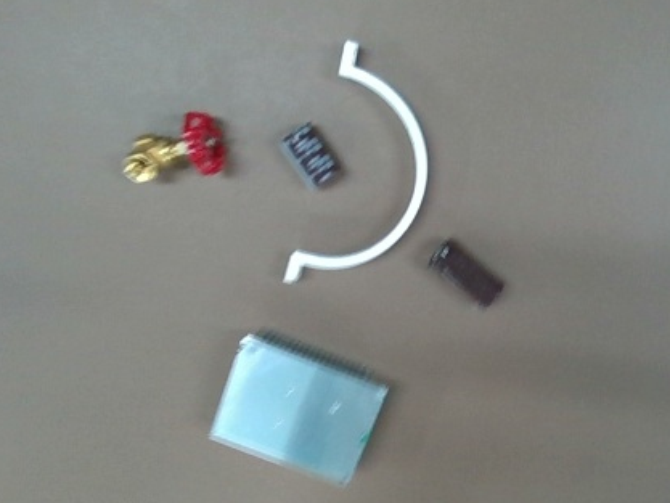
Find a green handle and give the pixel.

I can't find the green handle in this picture.

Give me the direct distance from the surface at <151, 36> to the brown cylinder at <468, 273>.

The distance separating the surface at <151, 36> and the brown cylinder at <468, 273> is roughly 32.6cm.

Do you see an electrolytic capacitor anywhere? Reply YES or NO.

YES

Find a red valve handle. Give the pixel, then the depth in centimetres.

<177, 151>, 52.5cm

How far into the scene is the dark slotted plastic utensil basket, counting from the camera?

I don't see the dark slotted plastic utensil basket anywhere in the frame.

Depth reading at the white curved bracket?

In camera coordinates, the white curved bracket has a depth of 51.4cm.

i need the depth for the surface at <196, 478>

Along the camera's viewing axis, the surface at <196, 478> is 59.4cm out.

